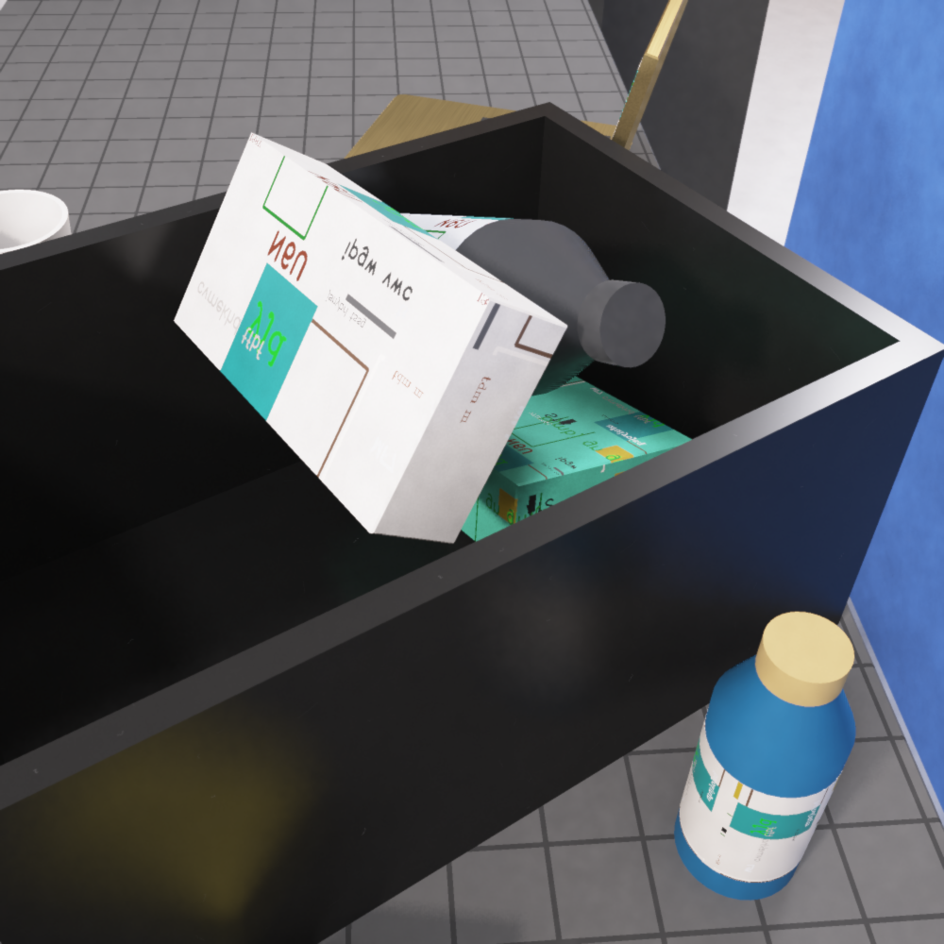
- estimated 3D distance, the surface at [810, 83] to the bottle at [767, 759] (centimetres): 244.1
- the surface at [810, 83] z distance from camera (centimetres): 249.3
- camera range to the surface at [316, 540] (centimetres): 56.8
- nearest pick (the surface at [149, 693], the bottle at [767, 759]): bottle at [767, 759]
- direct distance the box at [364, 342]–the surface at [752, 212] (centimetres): 181.6
